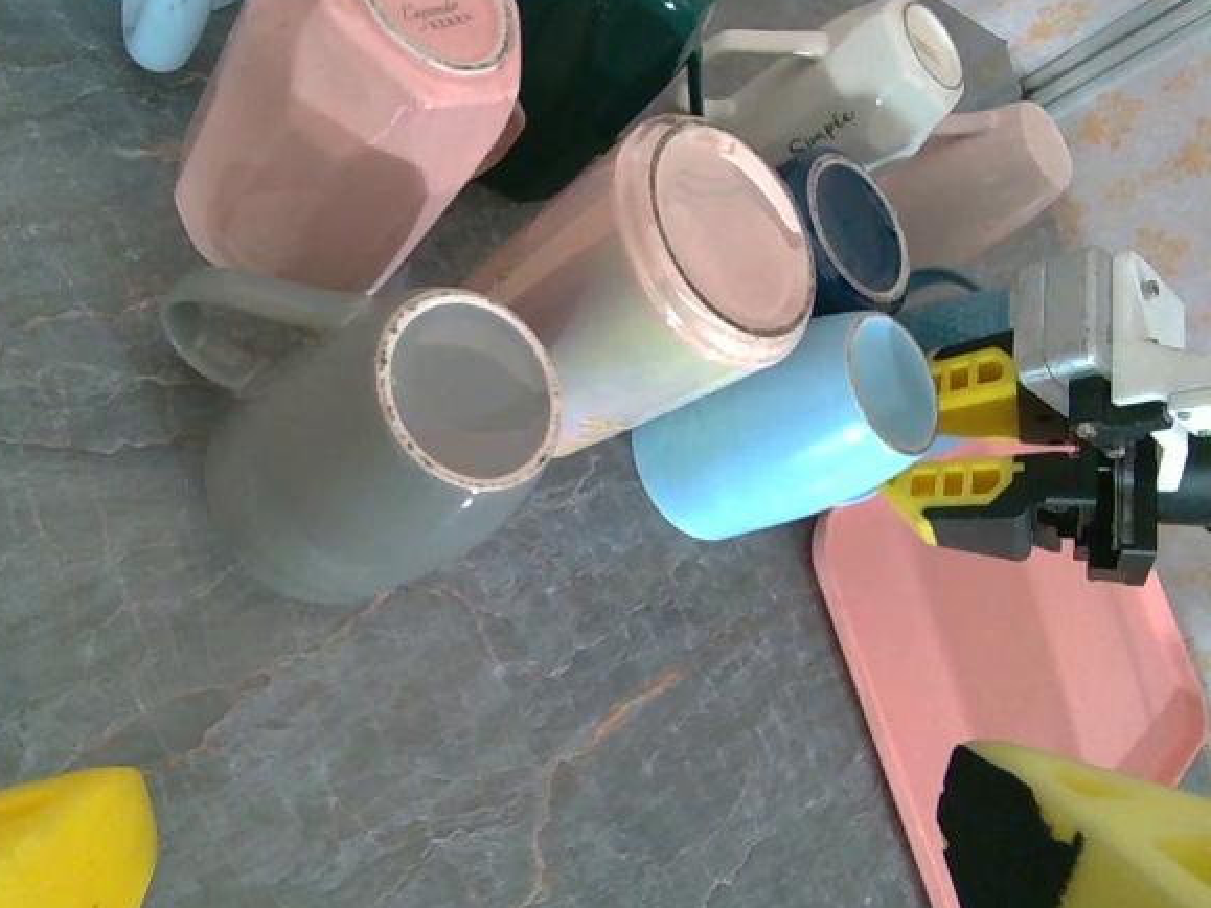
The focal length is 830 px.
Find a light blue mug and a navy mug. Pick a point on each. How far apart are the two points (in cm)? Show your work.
Light blue mug: at (800, 438), depth ≈ 30.5 cm
Navy mug: at (850, 218), depth ≈ 35.3 cm
Offset in the image plane ≈ 10.4 cm
Depth offset = 35.3 - 30.5 = 4.8 cm
Straight-line distance = √(offset in the image plane² + depth offset²) = √(10.4² + 4.8²) = 11.5 cm
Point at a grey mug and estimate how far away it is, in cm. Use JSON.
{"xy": [377, 452], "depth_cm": 18.9}
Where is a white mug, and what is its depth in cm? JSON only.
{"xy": [864, 86], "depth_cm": 37.6}
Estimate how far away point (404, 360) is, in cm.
19.3
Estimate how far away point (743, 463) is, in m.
0.326
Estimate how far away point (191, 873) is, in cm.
23.2
